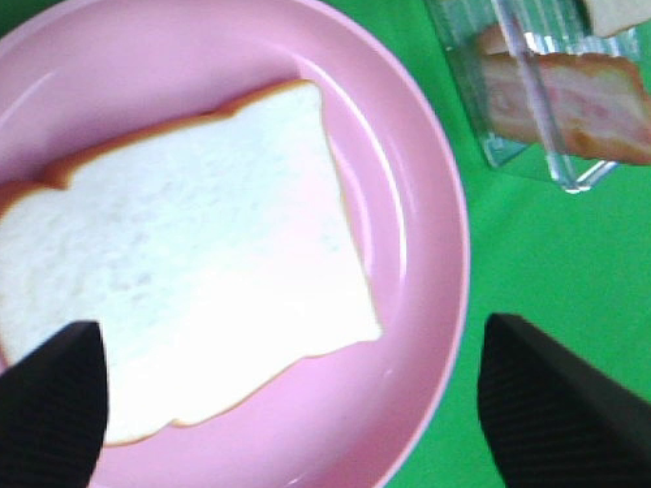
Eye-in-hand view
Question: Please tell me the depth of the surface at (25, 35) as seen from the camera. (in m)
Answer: around 0.181 meters

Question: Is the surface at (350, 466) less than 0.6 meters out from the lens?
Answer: yes

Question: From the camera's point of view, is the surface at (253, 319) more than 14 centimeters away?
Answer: yes

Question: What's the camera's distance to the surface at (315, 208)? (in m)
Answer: around 0.241 meters

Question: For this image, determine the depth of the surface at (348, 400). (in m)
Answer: around 0.286 meters

